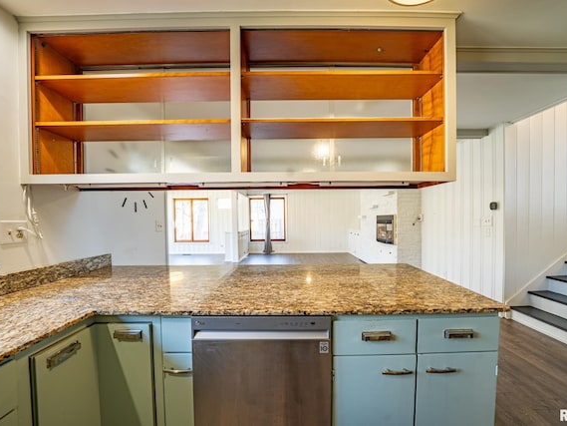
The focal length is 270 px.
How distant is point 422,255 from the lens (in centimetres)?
501

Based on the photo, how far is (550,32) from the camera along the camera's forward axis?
1654 millimetres

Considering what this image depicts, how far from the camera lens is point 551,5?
1446mm

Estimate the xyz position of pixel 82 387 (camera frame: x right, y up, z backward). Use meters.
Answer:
(-0.86, -0.75, -1.19)

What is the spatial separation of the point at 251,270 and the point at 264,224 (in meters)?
7.12

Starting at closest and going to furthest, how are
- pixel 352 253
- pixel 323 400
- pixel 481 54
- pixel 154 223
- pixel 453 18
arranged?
pixel 323 400 < pixel 453 18 < pixel 481 54 < pixel 154 223 < pixel 352 253

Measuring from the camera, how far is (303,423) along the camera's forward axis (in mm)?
1223

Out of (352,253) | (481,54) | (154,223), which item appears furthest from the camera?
(352,253)

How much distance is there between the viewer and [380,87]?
1702mm

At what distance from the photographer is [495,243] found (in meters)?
3.30

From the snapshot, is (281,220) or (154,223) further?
(281,220)

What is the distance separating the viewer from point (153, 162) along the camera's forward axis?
75.6 inches

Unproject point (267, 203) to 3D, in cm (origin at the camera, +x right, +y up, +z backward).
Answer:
(-51, 33, -891)

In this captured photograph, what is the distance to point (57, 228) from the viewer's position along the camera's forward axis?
1.82m

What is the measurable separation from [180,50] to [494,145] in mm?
3661

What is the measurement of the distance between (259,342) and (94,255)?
1630 mm

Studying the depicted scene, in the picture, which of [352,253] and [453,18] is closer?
[453,18]

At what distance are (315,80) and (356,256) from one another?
714 cm

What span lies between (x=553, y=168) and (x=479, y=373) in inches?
131

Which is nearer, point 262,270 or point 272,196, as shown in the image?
point 262,270

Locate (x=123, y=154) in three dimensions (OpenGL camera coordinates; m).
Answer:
(-1.13, 0.42, -1.95)

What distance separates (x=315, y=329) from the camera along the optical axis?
3.98ft

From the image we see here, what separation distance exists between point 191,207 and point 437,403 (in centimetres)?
904
